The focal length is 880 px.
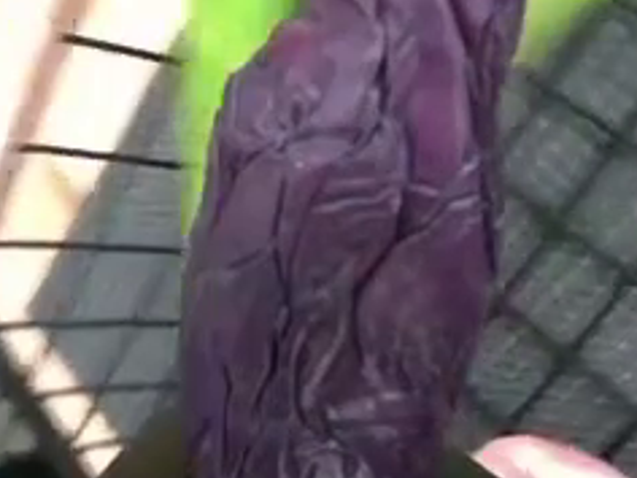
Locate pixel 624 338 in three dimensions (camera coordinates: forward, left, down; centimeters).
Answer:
(25.3, -8.3, 2.8)

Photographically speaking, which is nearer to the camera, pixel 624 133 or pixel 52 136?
pixel 624 133

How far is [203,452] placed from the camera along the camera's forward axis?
0.078 metres

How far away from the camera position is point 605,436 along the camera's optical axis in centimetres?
25.8

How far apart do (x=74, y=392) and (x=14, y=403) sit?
0.145ft

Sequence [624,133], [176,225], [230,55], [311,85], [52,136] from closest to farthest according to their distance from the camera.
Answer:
[311,85], [230,55], [624,133], [176,225], [52,136]

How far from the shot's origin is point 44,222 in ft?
1.265

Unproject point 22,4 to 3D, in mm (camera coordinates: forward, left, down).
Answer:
(383, 133, -105)

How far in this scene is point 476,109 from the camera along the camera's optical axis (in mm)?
73

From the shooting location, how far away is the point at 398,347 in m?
0.074

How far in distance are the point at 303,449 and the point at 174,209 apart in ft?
0.894

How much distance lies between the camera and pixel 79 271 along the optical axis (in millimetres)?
375

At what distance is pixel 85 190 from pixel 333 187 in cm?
31.5

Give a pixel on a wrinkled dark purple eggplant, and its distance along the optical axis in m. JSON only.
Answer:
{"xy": [357, 266], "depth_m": 0.073}

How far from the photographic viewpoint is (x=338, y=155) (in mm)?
71

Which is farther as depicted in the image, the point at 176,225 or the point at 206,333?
the point at 176,225

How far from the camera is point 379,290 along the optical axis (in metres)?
0.073

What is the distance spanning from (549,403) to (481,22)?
8.32 inches
